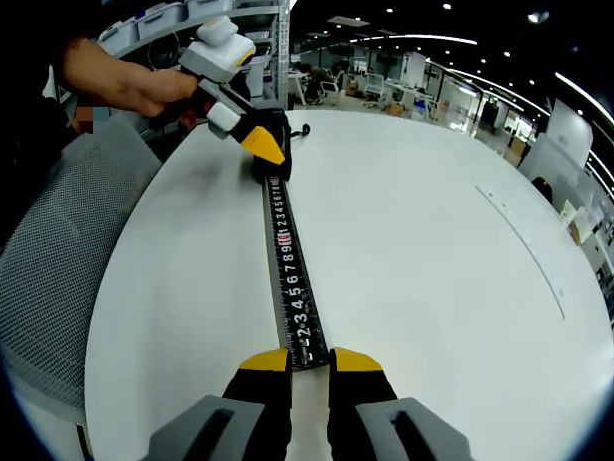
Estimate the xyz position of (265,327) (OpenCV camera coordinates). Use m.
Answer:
(-0.029, 0.065, 0.131)

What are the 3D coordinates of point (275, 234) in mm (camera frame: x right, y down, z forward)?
(-26, 3, 175)

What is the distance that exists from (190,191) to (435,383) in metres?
0.326

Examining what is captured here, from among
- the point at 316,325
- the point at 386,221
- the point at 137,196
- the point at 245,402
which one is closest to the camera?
the point at 245,402

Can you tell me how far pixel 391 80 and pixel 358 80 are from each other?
75.8cm

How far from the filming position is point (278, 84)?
821mm

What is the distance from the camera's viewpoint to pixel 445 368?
0.106 metres

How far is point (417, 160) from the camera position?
1.124 feet

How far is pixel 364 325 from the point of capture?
0.134m

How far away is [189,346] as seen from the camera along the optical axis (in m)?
0.114

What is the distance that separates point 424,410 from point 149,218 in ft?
0.965

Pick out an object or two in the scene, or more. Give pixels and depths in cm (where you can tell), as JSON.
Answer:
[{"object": "grey mesh chair", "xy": [49, 291]}, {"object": "blade", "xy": [290, 261], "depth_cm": 15.5}, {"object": "case", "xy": [276, 125], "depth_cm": 22.1}]

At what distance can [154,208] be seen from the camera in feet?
0.730

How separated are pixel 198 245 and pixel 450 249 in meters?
0.255

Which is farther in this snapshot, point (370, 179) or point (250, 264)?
point (370, 179)

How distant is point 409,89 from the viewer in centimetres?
307.0

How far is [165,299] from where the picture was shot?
5.39 inches

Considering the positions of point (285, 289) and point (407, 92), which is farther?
point (407, 92)
